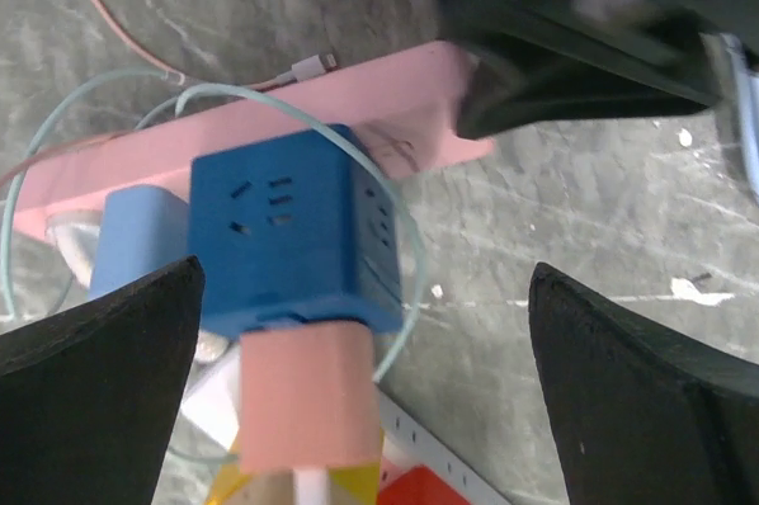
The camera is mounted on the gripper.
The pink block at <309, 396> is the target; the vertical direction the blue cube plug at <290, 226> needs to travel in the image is down.
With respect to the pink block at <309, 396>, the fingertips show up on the right side of the frame.
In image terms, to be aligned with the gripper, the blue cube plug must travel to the right.
